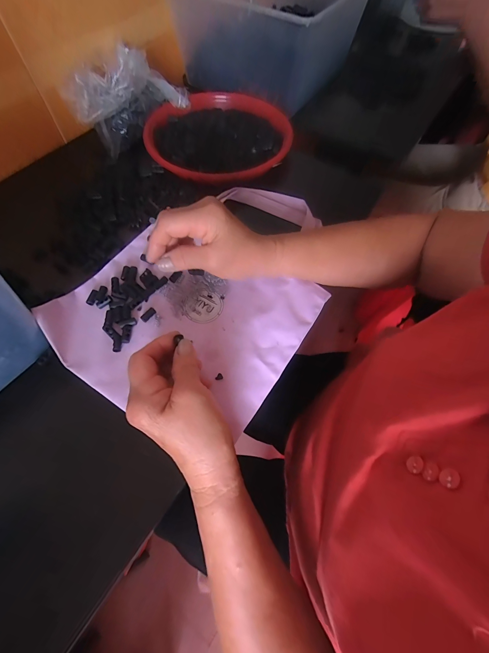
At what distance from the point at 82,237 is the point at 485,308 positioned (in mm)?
448

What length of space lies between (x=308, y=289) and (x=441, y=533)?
0.256 metres

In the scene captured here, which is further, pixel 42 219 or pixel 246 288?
pixel 42 219

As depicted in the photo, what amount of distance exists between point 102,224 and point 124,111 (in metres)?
0.207

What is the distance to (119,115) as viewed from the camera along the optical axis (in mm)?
448

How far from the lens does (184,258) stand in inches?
11.30

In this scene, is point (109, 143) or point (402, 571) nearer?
point (402, 571)

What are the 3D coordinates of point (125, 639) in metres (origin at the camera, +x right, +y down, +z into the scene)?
(-0.307, 0.806, 0.741)

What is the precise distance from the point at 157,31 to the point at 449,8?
51.3cm

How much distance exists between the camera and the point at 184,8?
1.548ft

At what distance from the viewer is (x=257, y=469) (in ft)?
1.694

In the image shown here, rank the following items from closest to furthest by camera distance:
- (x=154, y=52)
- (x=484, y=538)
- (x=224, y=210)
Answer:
(x=484, y=538)
(x=224, y=210)
(x=154, y=52)

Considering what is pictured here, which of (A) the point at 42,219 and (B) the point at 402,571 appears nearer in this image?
(B) the point at 402,571

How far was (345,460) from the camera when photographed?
0.248 metres

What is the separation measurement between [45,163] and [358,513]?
633mm

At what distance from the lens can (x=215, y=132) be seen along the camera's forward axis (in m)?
0.471

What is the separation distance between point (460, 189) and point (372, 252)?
62.6 centimetres

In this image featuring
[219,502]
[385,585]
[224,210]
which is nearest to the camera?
[385,585]

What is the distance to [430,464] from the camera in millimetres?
197

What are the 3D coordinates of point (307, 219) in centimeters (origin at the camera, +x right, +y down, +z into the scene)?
(8.9, -15.2, 40.8)

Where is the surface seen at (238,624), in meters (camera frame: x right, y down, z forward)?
(-0.004, 0.216, 0.209)

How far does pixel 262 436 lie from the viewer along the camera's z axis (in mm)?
538

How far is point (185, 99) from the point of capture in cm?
50.1
